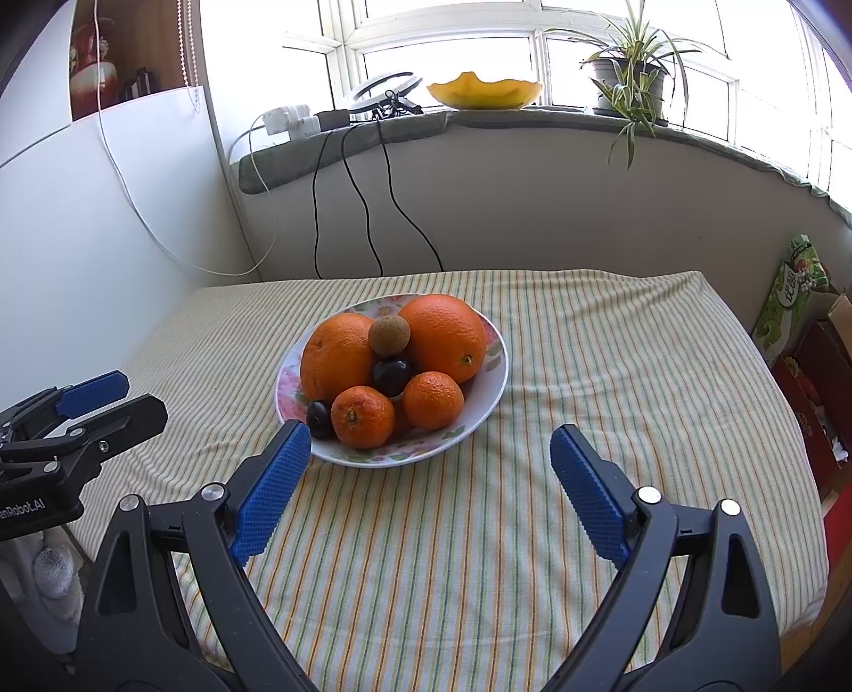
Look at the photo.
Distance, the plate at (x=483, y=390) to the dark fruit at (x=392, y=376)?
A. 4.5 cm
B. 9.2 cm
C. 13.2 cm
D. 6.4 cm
D. 6.4 cm

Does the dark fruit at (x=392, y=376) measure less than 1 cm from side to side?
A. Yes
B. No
B. No

